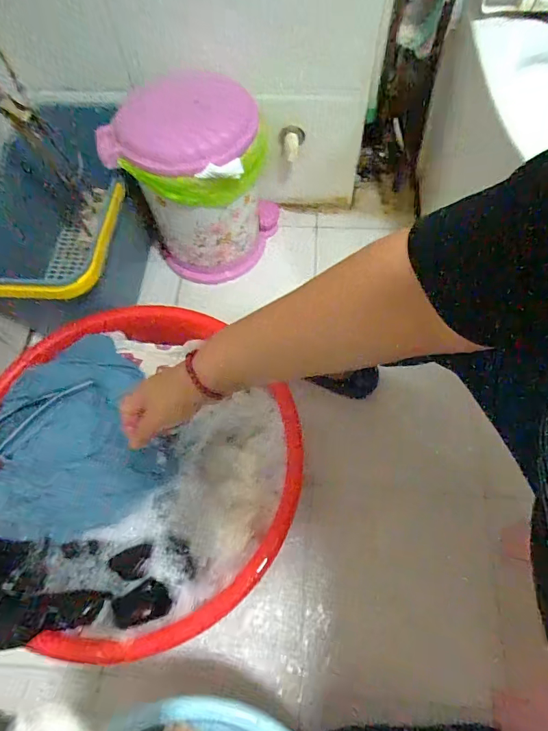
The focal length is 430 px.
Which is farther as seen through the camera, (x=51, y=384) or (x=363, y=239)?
(x=363, y=239)

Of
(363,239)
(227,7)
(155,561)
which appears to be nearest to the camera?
(155,561)

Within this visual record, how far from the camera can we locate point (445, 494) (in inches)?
28.76

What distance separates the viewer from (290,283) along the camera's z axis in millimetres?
1135

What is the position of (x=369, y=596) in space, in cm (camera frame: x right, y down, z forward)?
(15.5, 37.6, 69.7)

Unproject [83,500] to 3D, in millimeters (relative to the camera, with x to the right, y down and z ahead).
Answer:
(-267, 190, 600)

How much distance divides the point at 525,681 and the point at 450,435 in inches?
14.26

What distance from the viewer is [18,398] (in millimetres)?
616

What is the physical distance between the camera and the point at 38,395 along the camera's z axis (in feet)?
2.036

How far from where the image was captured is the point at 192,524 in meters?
0.599

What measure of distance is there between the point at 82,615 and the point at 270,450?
1.047 ft

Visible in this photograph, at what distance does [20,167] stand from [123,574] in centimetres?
67.9

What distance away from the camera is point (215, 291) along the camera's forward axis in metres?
1.134

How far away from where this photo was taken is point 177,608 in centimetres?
54.8

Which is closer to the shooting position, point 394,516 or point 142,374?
point 142,374

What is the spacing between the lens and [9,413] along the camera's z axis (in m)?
0.611

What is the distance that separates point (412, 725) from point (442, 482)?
0.346m

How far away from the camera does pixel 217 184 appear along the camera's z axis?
2.326ft

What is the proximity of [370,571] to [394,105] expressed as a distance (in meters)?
0.921

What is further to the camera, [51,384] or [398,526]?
[398,526]

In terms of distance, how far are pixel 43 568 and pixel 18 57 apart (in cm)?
89.4

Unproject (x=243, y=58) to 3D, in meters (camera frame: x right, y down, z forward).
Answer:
(-0.053, -0.534, 0.746)

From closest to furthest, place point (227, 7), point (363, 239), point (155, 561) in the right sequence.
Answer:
1. point (155, 561)
2. point (227, 7)
3. point (363, 239)
